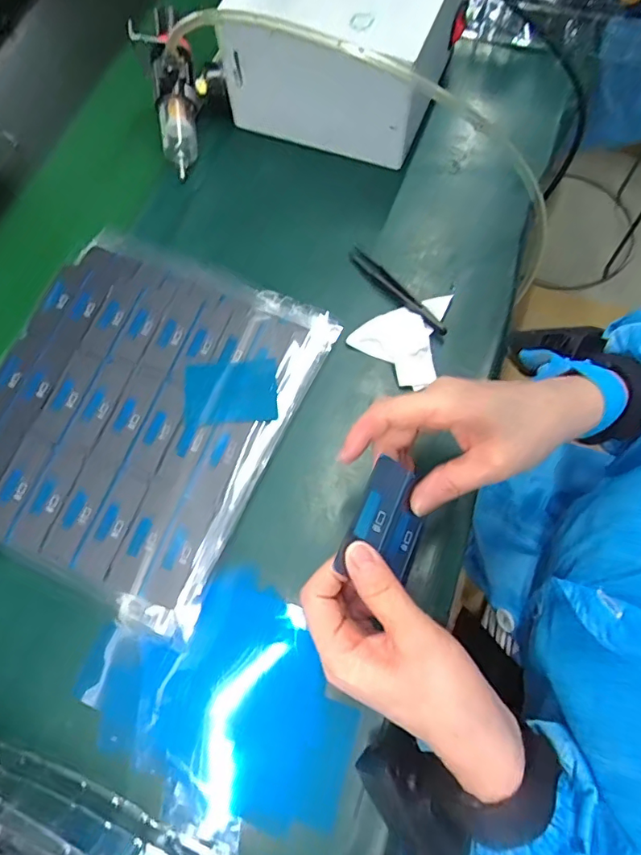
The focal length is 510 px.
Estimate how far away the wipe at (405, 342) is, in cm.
40.5
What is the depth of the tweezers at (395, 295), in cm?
41.9
